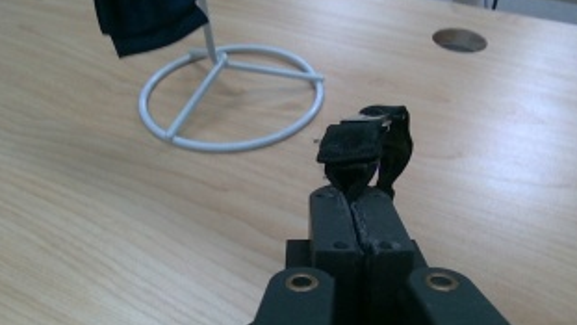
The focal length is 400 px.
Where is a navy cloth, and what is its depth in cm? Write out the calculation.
Position in the image: (149, 15)
Opposite edges: (97, 17), (197, 6)
Span in pixels = √((197 - 97)² + (17 - 6)²) = 101 px
True span ≈ 4.6 cm
Depth = focal length × true span / span in pixels = 400 × 4.6 / 101 = 18.2 cm
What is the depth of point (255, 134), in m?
0.275
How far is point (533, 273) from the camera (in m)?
0.203
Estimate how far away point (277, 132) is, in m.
0.270
